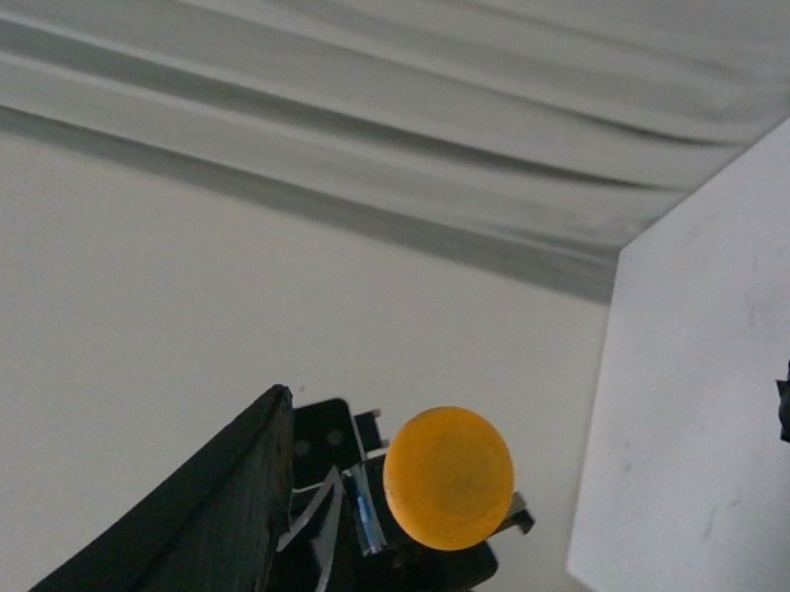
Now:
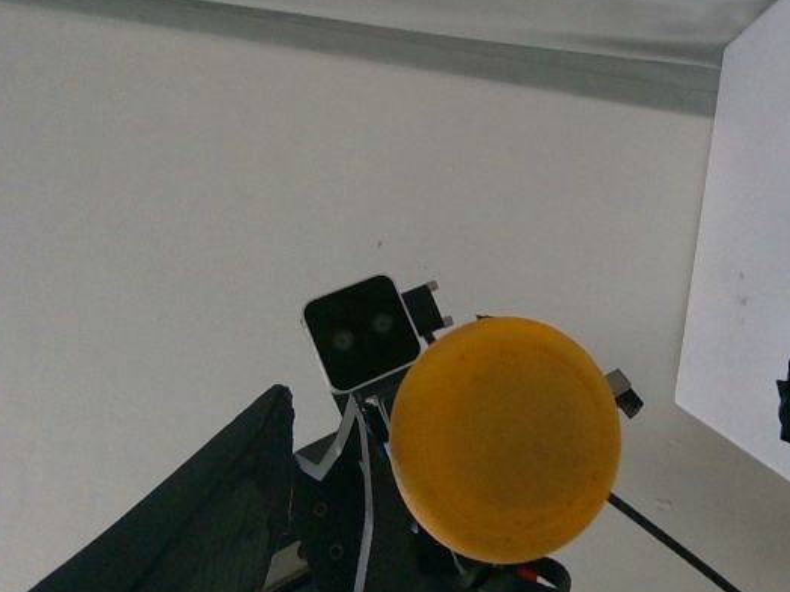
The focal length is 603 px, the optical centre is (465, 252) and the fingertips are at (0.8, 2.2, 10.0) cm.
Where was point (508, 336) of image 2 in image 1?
[457, 417]
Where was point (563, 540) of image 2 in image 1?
[476, 536]
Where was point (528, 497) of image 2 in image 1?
[460, 508]
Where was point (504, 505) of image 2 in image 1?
[447, 511]
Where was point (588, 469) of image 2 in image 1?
[494, 496]
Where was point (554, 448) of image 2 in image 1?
[477, 482]
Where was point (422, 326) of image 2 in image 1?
[366, 443]
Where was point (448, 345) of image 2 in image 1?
[421, 418]
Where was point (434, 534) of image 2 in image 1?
[405, 524]
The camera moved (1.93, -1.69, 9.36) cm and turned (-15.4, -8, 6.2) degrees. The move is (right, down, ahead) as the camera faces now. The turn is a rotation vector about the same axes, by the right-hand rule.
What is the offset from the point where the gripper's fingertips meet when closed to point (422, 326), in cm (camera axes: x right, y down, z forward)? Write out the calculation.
Match in image 1: (366, 443)
Lens distortion: small
Corrected for the turn = (366, 443) rotated by (15.4, 8, -6.2) degrees = (465, 278)
Disparity in y = 278 − 326 = -48 px
Pixels from centre = 278 − 252 = 26 px
Depth = (focal length × move down − pixels from centre × move ahead) / disparity = (603 × (-1.69) − 26 × 9.36) / (-48) = (-1019.07 − 243.36) / (-48) = -1262.43 / (-48) = 26.3 cm
Right of the camera = (x − centre x) × depth / focal length = (422 − 465) × 26.3 / 603 = -1.9 cm
Down from the camera = (y − centre y) × depth / focal length = (326 − 252) × 26.3 / 603 = 3.2 cm
Offset = (right, down, depth) − fingertips = (-1.9, 3.2, 26.3) − (0.8, 2.2, 10.0) = (-2.7, 1.0, 16.3) cm
Is that point where the fingertips would close? no
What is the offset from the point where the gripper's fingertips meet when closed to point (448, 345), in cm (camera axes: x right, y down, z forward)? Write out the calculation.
Match in image 1: (421, 418)
Lens distortion: small
Corrected for the turn = (421, 418) rotated by (15.4, 8, -6.2) degrees = (515, 251)
Disparity in y = 251 − 345 = -94 px
Pixels from centre = 251 − 252 = -1 px
Depth = (focal length × move down − pixels from centre × move ahead) / disparity = (603 × (-1.69) − (-1) × 9.36) / (-94) = (-1019.07 − (-9.36)) / (-94) = -1009.71 / (-94) = 10.7 cm
Right of the camera = (x − centre x) × depth / focal length = (448 − 465) × 10.7 / 603 = -0.3 cm
Down from the camera = (y − centre y) × depth / focal length = (345 − 252) × 10.7 / 603 = 1.7 cm
Offset = (right, down, depth) − fingertips = (-0.3, 1.7, 10.7) − (0.8, 2.2, 10.0) = (-1.1, -0.5, 0.7) cm
Is that point where the fingertips would close? maybe
